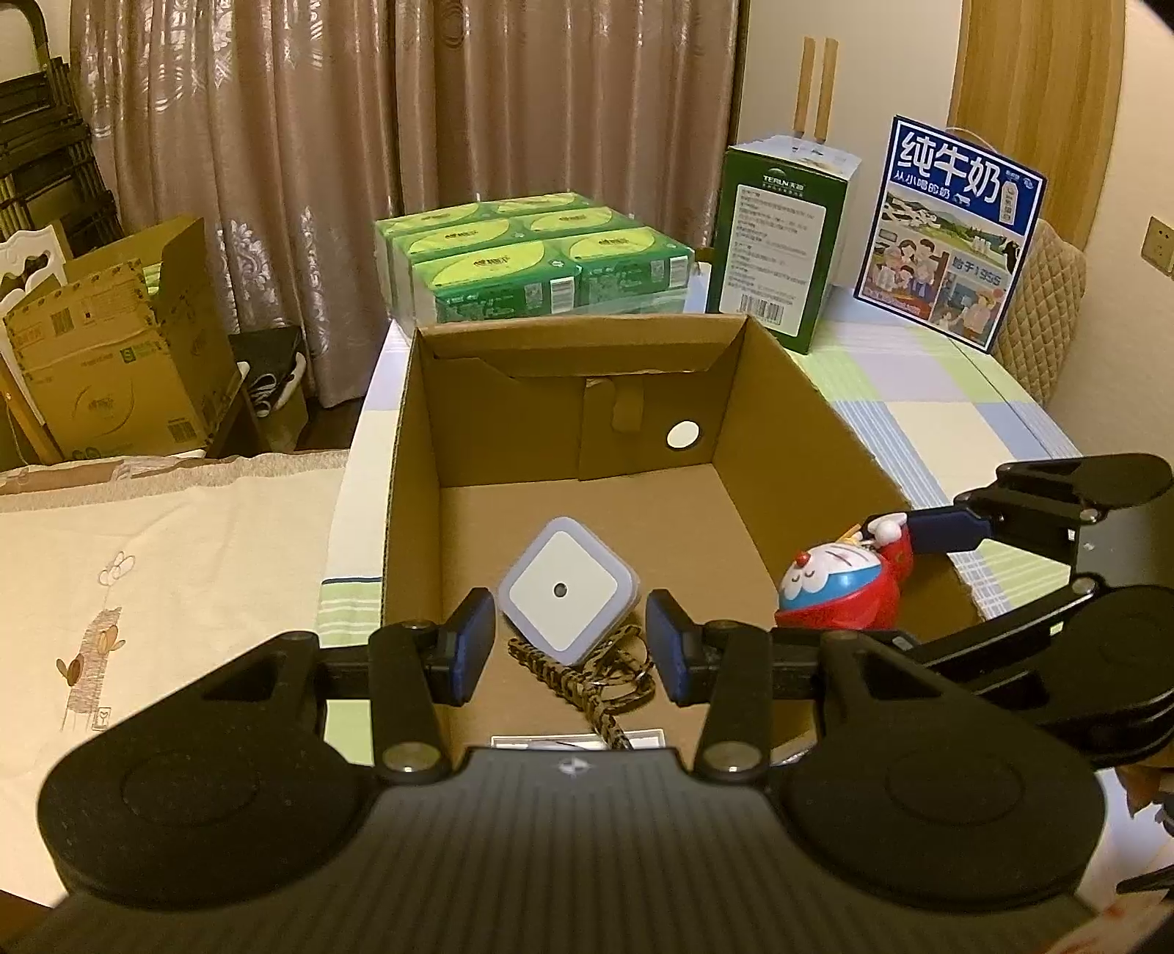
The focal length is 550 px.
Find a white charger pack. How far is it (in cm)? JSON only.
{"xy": [569, 591], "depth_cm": 27.3}
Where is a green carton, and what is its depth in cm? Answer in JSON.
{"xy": [625, 263], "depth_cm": 48.0}
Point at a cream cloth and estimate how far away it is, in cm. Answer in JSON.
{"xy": [132, 588], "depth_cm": 59.0}
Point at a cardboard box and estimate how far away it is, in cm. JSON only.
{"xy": [527, 422], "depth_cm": 35.6}
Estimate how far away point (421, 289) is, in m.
0.43
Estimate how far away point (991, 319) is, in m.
0.58
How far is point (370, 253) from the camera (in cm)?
139.6
